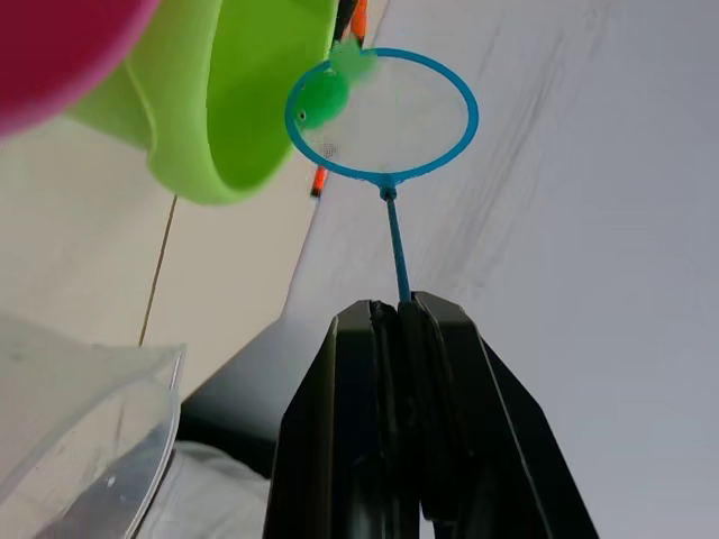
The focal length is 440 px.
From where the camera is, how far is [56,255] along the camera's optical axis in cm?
22.9

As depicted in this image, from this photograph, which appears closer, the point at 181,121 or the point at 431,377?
the point at 431,377

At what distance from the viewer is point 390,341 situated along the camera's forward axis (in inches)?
2.95

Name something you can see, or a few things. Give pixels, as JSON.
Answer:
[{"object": "green fish", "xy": [322, 96]}, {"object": "net", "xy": [382, 111]}]

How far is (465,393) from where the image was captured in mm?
63

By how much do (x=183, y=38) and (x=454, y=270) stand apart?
62.4 cm

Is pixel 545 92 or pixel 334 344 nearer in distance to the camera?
pixel 334 344

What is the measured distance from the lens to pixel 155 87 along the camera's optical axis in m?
0.115

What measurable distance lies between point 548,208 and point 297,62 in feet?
1.777

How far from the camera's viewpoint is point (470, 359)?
0.220 ft

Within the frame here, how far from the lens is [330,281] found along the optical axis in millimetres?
740

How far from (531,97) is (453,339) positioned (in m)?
0.643

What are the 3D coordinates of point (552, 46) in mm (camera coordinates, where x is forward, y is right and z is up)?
(597, 263, 300)

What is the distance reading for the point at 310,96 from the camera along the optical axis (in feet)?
0.590

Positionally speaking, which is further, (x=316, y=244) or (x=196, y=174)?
(x=316, y=244)

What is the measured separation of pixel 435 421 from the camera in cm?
6.3

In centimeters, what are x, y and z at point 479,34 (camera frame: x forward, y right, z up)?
(60.9, 16.7, 32.3)

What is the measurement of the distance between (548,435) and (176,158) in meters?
0.130
